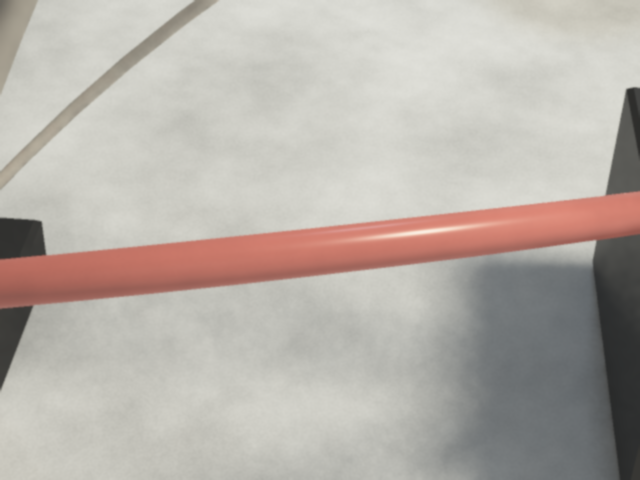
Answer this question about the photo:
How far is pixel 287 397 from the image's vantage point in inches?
17.05

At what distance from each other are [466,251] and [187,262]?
64 mm

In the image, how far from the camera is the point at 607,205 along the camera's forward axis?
320 mm

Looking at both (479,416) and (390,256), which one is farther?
(479,416)

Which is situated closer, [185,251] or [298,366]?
[185,251]

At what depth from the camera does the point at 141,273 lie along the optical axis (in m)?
0.28

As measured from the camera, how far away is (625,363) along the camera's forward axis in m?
0.41

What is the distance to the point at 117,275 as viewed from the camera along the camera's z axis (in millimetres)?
281

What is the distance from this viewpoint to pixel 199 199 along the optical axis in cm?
51.7

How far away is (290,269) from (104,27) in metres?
0.36

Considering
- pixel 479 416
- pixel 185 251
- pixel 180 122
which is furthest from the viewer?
pixel 180 122

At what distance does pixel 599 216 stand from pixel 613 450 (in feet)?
0.42

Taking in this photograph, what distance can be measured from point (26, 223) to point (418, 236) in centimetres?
20.9

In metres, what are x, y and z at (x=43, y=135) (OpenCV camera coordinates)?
(-0.090, -0.034, 0.430)

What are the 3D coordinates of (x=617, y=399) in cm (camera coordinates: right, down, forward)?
(9.4, 5.1, 41.9)

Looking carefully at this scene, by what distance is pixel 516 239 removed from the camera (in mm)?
304

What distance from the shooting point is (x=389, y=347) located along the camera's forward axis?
1.487 ft

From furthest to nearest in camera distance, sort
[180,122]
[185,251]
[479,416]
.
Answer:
[180,122] → [479,416] → [185,251]

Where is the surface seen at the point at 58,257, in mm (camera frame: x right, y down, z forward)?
(-56, 4, 284)

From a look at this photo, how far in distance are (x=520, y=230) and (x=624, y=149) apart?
0.15 m

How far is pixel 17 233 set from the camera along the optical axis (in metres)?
0.46

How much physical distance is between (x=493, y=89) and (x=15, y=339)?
0.821ft

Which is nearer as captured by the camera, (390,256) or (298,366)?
(390,256)
